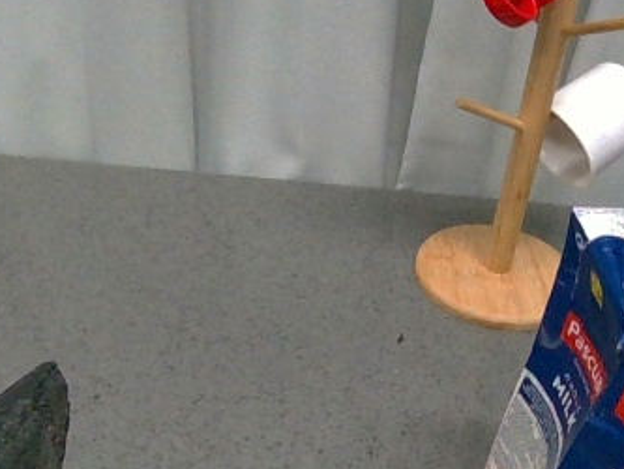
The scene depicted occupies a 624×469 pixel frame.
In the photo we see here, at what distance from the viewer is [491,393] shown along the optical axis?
0.500 metres

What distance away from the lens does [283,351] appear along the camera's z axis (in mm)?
520

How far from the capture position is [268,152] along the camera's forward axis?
0.723m

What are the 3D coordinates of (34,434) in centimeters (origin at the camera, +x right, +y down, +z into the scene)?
(-3.2, 2.3, 8.6)

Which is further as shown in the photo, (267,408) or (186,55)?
(186,55)

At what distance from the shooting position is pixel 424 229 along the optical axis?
669 millimetres

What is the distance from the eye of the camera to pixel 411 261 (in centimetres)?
62.4

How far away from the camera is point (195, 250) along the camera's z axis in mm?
619

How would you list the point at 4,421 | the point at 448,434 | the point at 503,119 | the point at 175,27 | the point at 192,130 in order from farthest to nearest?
the point at 192,130, the point at 175,27, the point at 503,119, the point at 448,434, the point at 4,421

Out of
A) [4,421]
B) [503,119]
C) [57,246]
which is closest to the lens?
[4,421]

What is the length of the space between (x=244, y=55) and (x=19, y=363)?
33.5 centimetres

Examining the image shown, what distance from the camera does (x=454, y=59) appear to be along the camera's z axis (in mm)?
640

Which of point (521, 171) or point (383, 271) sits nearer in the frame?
point (521, 171)

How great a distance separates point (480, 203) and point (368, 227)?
0.124 metres

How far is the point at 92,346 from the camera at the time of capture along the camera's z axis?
0.511 m

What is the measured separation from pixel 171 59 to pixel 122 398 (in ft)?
1.089

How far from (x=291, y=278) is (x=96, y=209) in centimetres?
19.6

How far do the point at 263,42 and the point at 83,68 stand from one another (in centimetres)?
16.9

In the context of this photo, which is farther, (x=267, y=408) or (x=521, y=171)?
(x=521, y=171)

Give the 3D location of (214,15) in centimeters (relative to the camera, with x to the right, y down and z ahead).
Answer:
(-8.6, -19.2, 66.5)

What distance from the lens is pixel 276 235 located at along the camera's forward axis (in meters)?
0.644

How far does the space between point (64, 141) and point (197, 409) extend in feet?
1.215

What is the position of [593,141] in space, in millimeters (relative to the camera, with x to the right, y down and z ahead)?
(195, -64, 521)
